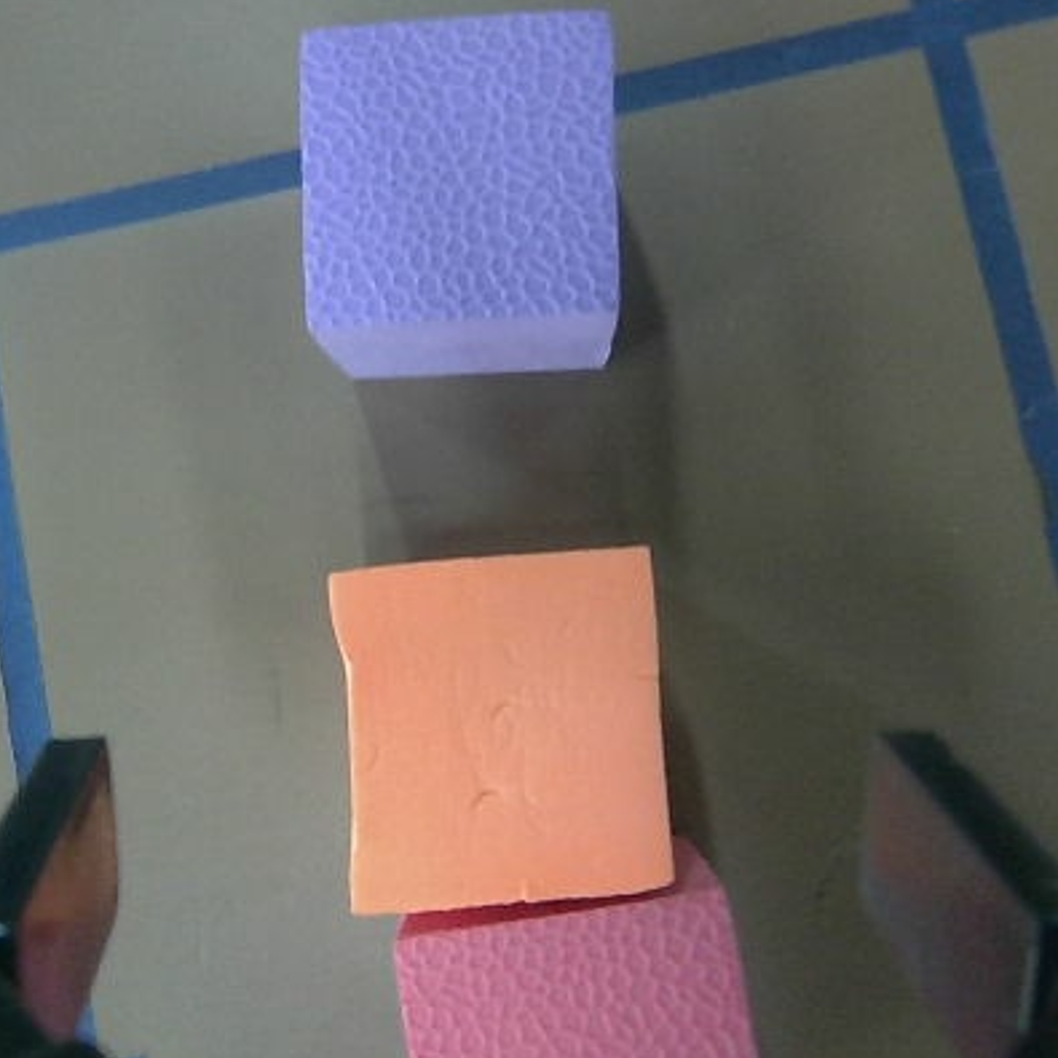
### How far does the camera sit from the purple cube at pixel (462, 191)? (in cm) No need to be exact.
Approx. 23 centimetres

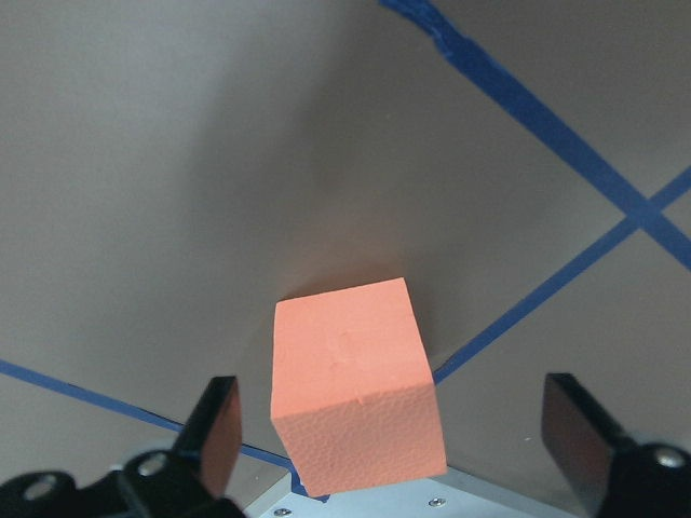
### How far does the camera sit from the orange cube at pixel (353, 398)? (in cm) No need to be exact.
Approx. 18 centimetres

